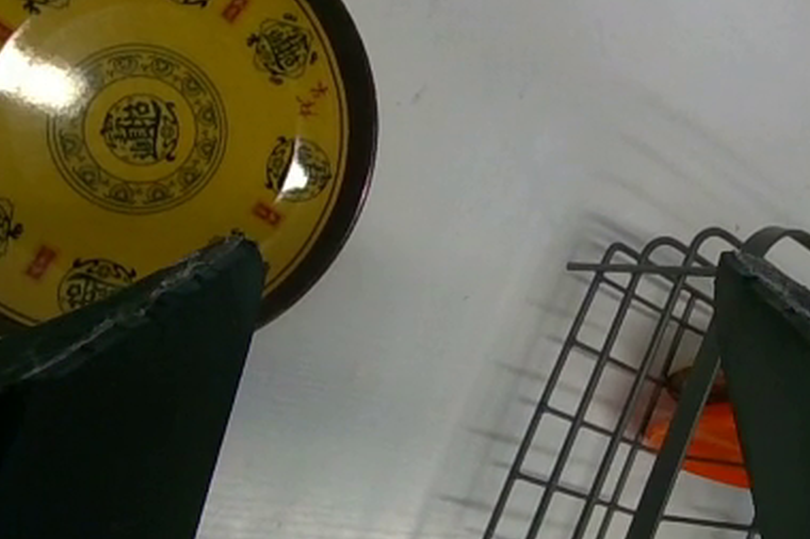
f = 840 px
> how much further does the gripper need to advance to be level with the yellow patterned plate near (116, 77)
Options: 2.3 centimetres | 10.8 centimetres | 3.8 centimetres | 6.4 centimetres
10.8 centimetres
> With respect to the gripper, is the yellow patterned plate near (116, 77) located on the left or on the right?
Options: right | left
left
